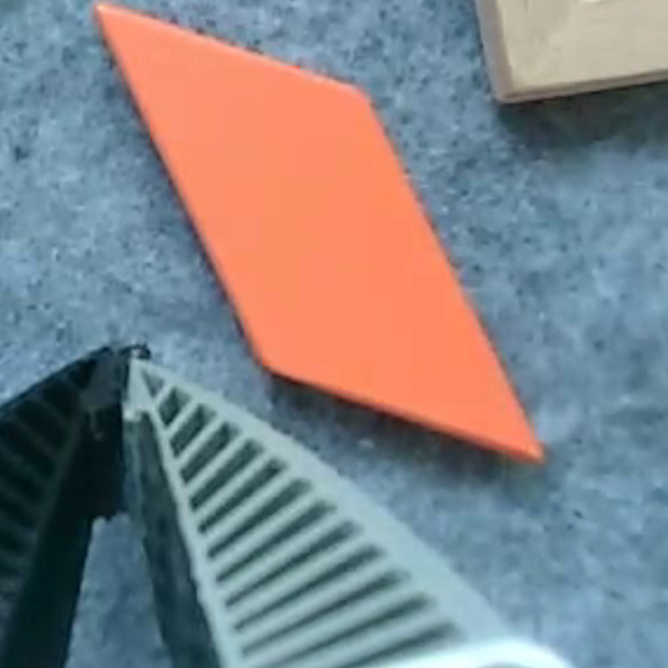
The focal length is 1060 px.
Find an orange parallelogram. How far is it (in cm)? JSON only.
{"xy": [319, 240], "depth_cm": 12.2}
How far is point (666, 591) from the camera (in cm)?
12.8
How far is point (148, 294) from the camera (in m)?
0.132
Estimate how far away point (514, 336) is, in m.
0.130
